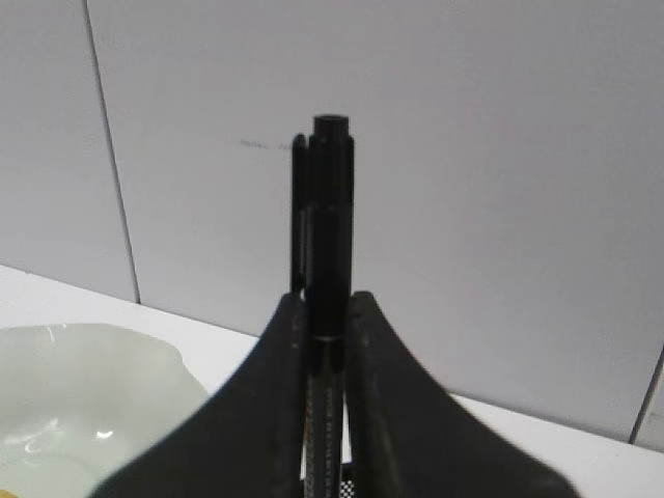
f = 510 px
What's the range from the camera to the point at <171, 288>? Tell me briefly.
Maybe 43.9 cm.

Which of the two, the point at <350, 63> or the black pen at <327, 227>, is further from the camera? Tell me briefly.
The point at <350, 63> is further away.

What's the camera depth reading for the point at <621, 333>? Tell me briefly.
Roughly 31.3 cm from the viewpoint.

Quick one: depth of the point at <609, 180>? Tell me briefly.
Depth: 28.0 cm.

I want the one farther from the camera, the point at <628, 99> or the point at <55, 37>. Tell me briefly.
the point at <55, 37>

